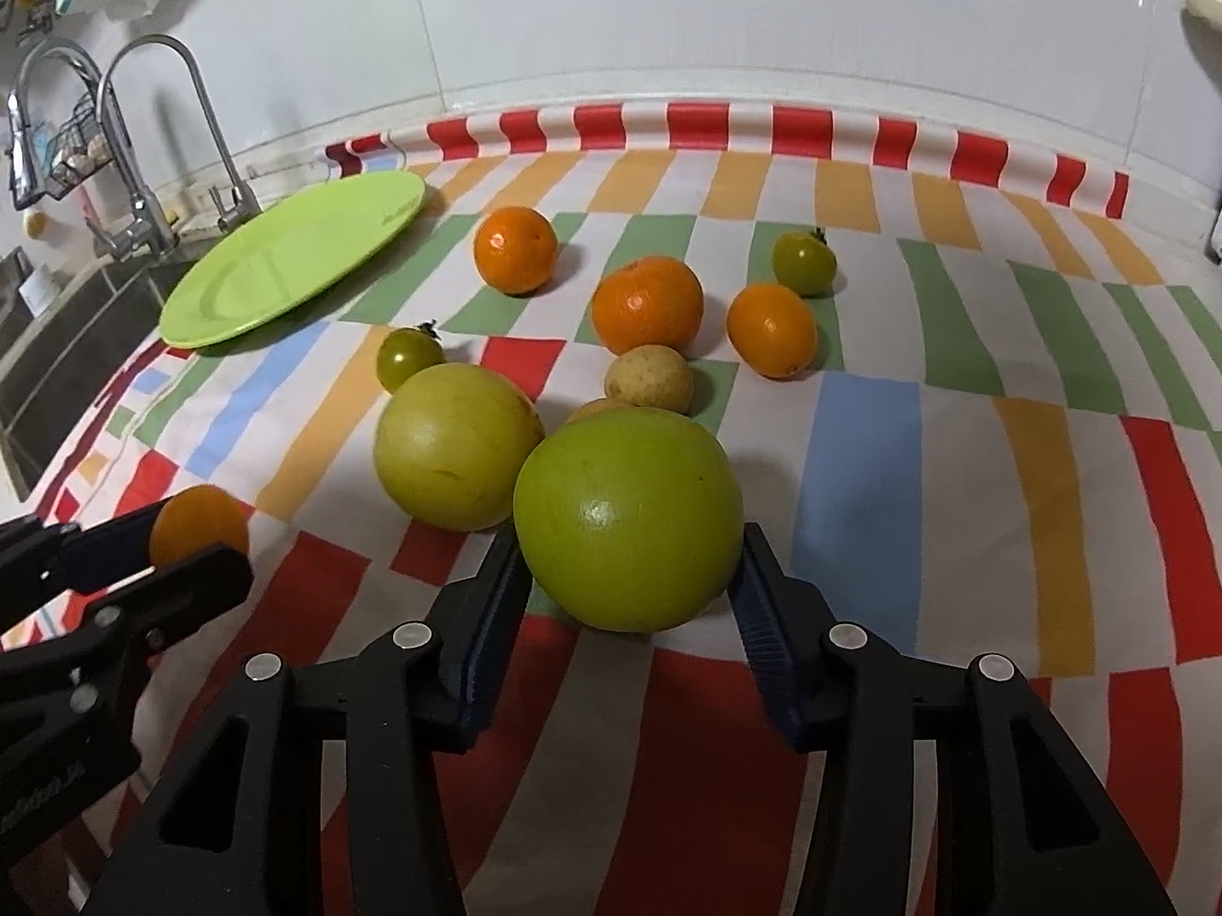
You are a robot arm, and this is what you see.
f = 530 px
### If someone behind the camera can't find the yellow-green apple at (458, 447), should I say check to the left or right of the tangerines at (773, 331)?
left

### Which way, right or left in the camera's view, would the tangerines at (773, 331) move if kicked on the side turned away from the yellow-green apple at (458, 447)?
left

